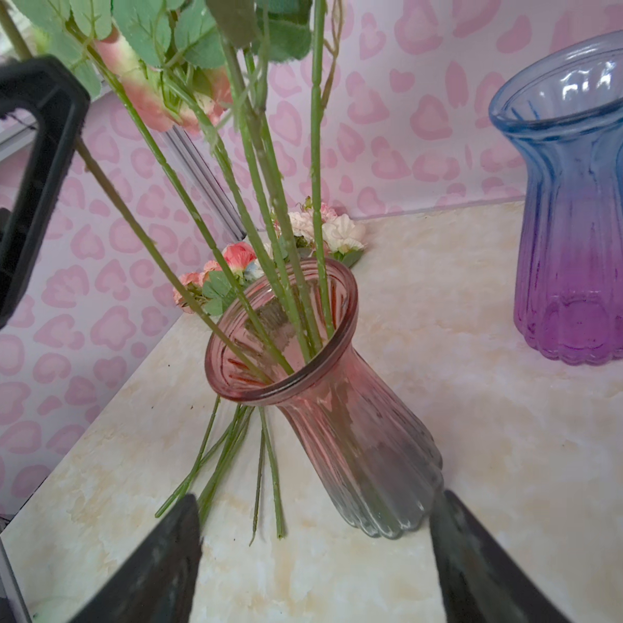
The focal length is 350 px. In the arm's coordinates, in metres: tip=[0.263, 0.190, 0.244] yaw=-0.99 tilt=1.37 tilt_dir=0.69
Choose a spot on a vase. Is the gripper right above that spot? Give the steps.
Vase: at (592, 260)
Spot straight below the gripper: below the image
Error right in the image ~ 0.164 m
Error up in the image ~ 0.171 m
Image right, in the arm's axes = (cos(yaw), sin(yaw)) = (cos(-0.99), sin(-0.99)) = (0.549, -0.836)
Image up, in the arm's axes = (-sin(yaw), cos(yaw)) = (0.836, 0.549)
Move = error right * image right + error up * image up = 0.164 * (0.549, -0.836) + 0.171 * (0.836, 0.549) = (0.233, -0.043) m
Goal = tip + move = (0.263, 0.190) + (0.233, -0.043) = (0.496, 0.147) m
Length of the move = sqrt(0.233**2 + (-0.043)**2) = 0.237 m
Lined up (within 0.02 m)? 0.237 >= 0.02, so no
